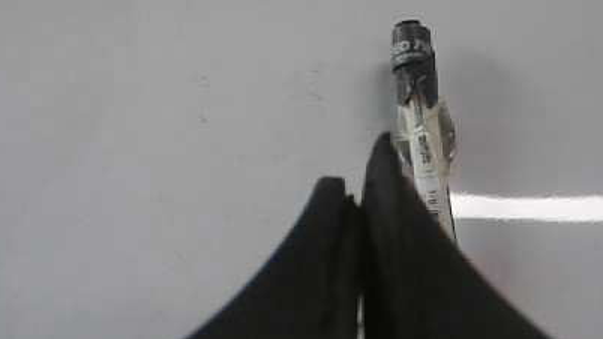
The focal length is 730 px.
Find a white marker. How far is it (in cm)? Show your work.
Pixel: (422, 117)
Endpoints: (395, 130), (453, 129)
Size in pixels = √((453 - 395)² + (130 - 129)²) = 58 px
Actual size ≈ 2.8 cm
Distance from the camera = focal length · actual size / size in pixels = 730 · 2.8 / 58 = 35.2 cm
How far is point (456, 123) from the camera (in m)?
0.37
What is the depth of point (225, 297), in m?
0.35
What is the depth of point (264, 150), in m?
0.37
